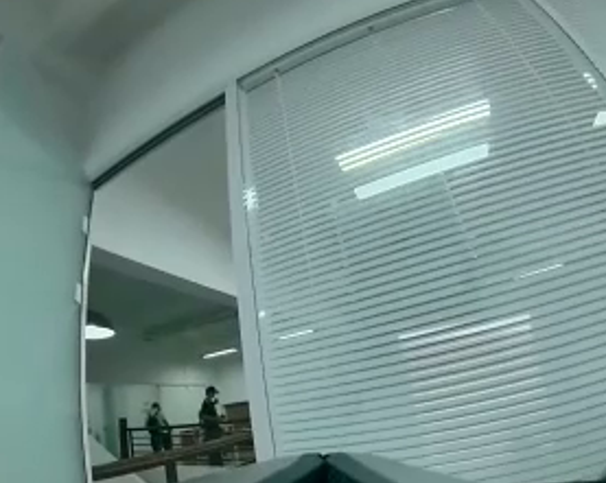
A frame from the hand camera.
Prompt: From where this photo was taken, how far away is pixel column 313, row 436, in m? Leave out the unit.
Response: 0.690

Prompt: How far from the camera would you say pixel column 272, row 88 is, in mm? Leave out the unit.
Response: 1181

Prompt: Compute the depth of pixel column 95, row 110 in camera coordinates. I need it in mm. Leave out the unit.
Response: 1804

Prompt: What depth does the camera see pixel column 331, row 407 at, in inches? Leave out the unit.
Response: 27.7

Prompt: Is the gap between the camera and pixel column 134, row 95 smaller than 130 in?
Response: yes

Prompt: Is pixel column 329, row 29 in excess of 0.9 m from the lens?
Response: yes

